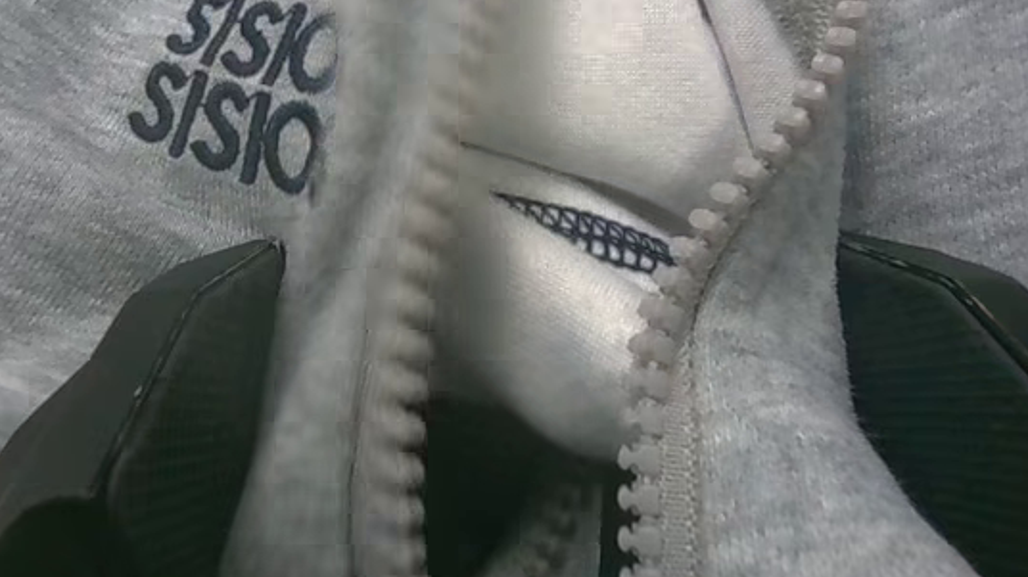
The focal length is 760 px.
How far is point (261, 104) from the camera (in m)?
0.099
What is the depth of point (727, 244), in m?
0.078
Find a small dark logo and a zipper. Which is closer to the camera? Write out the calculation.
Small dark logo: at (252, 87), depth ~ 9.9 cm
Zipper: at (656, 457), depth ~ 6.9 cm
Depths: 6.9 < 9.9
Closer to the camera: zipper
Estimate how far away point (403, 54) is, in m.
0.088
